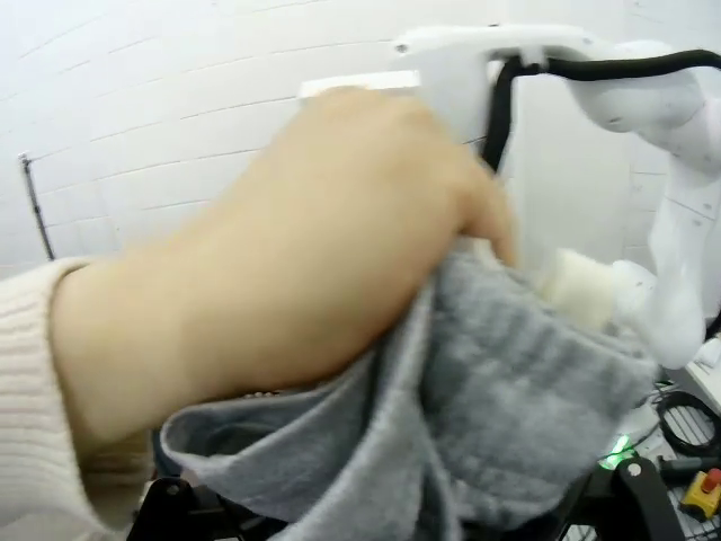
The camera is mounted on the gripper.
- pixel (210, 187) observed depth: 166 centimetres
- depth of pixel (65, 201): 166 centimetres
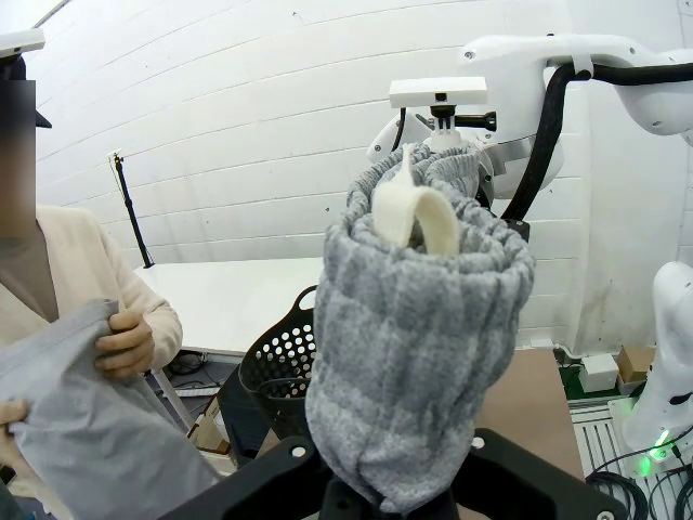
- pixel (341, 107) observed depth: 164 centimetres
- depth of pixel (177, 120): 178 centimetres
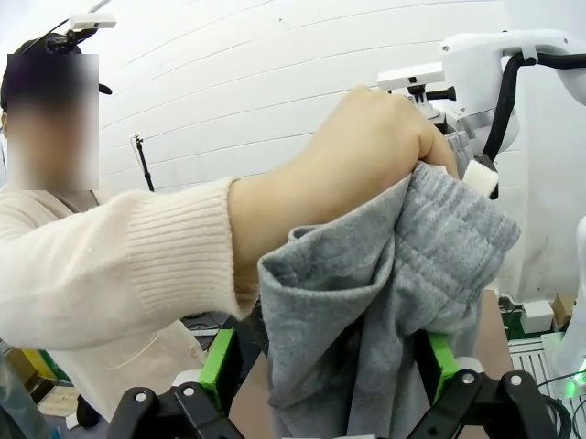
- pixel (557, 198) observed depth: 136 centimetres
- depth of pixel (126, 380): 49 centimetres
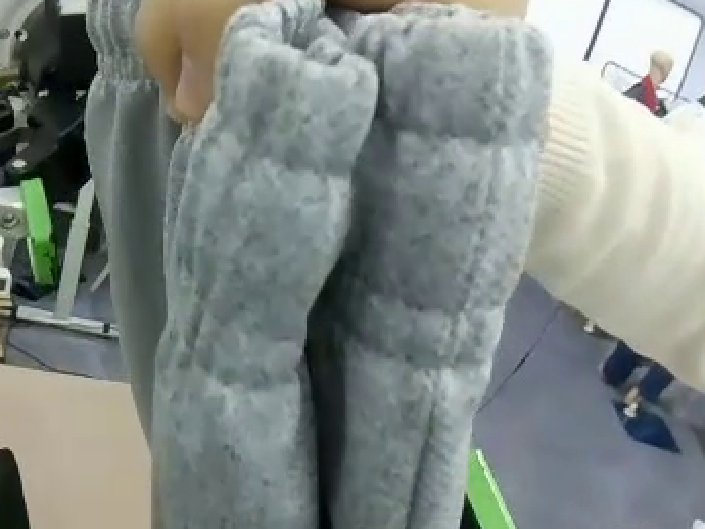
- pixel (88, 303) observed depth: 262 centimetres
- depth of pixel (15, 325): 232 centimetres
